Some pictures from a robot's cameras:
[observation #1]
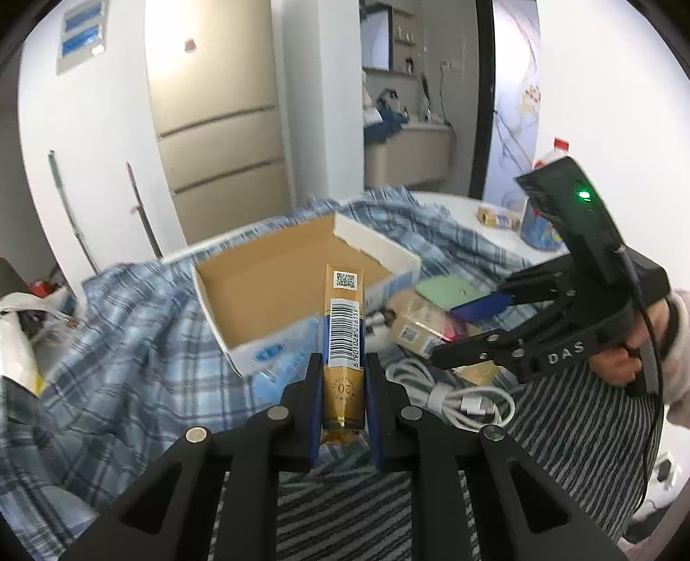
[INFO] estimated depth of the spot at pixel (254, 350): 22.0 centimetres
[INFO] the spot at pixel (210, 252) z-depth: 42.1 centimetres
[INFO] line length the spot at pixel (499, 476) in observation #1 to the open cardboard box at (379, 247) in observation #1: 34.0 centimetres
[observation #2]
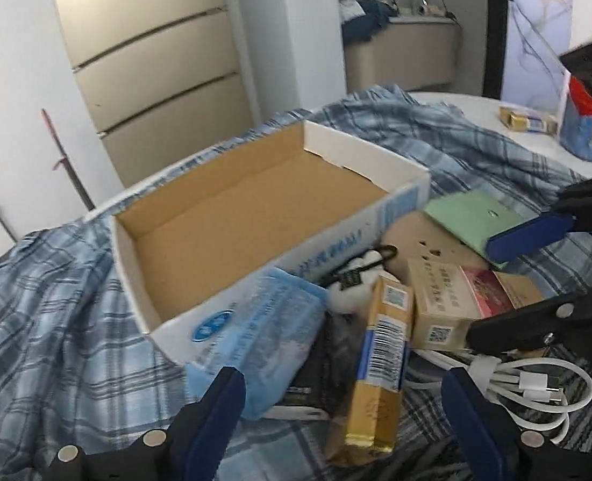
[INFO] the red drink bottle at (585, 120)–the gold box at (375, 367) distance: 43.1 centimetres
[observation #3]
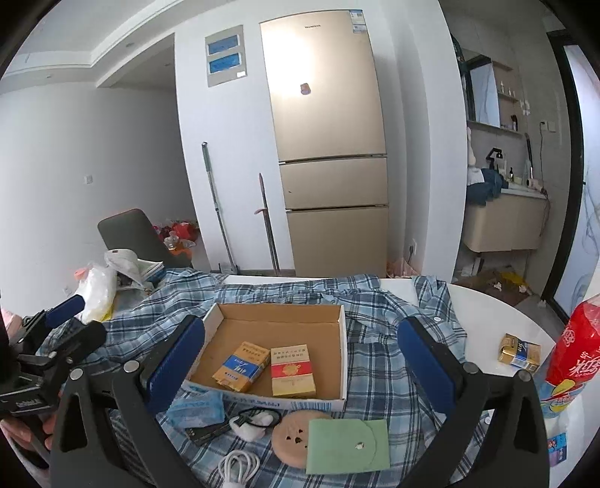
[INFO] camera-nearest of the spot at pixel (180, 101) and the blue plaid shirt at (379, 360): the blue plaid shirt at (379, 360)
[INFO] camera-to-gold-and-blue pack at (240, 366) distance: 30.1 centimetres
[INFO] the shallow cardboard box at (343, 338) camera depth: 31.3 centimetres
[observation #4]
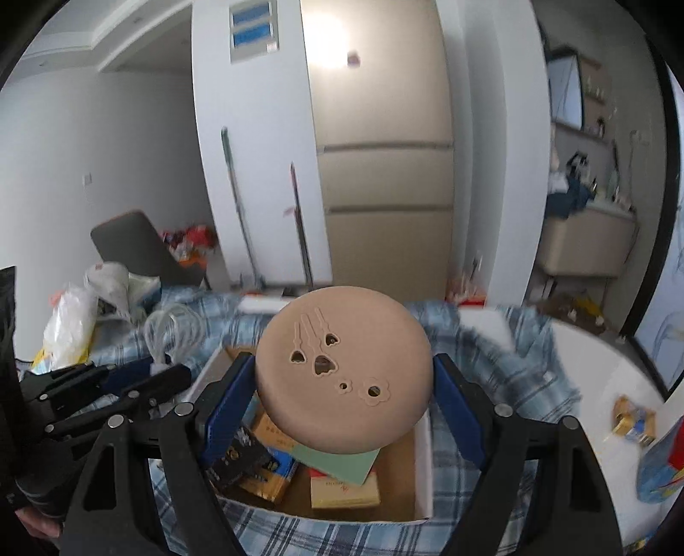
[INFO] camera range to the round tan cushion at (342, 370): 10.4 centimetres
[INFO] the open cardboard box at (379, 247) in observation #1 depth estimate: 37.1 centimetres
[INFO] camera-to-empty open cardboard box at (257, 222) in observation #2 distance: 30.1 centimetres
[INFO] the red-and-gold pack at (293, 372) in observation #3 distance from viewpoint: 28.4 centimetres
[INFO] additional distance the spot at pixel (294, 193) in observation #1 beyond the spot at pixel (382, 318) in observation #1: 151.0 centimetres
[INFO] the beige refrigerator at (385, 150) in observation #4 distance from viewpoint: 86.3 centimetres
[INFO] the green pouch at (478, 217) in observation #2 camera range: 22.0 centimetres
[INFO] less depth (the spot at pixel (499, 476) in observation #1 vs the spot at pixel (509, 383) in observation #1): the spot at pixel (499, 476) in observation #1
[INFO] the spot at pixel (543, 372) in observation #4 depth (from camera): 22.6 centimetres
